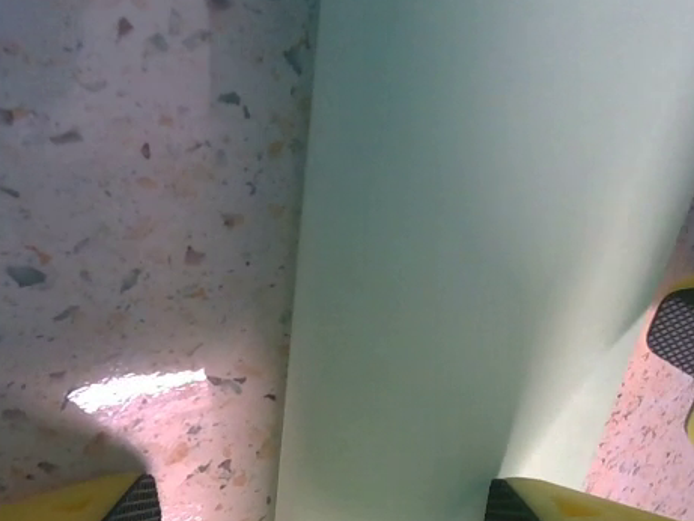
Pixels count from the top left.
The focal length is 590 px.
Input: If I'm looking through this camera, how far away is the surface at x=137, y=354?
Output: Somewhere near 3.2 in.
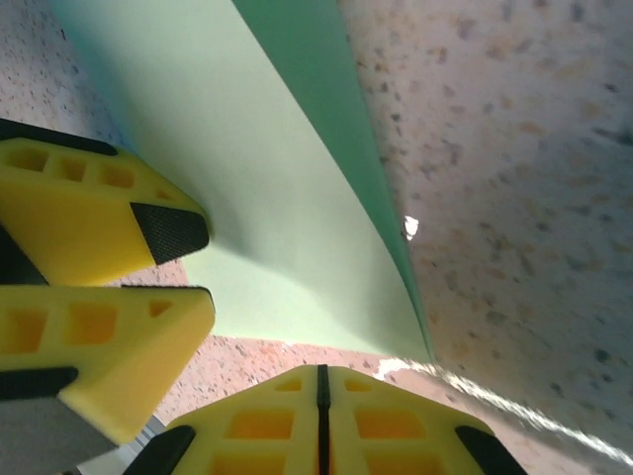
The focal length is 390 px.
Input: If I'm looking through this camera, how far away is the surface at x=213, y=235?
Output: Somewhere near 5.0 in.
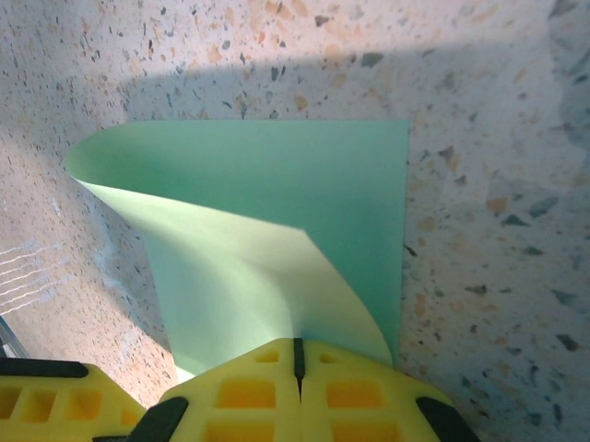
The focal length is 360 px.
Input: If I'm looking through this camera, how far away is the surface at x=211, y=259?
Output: Somewhere near 4.1 in.
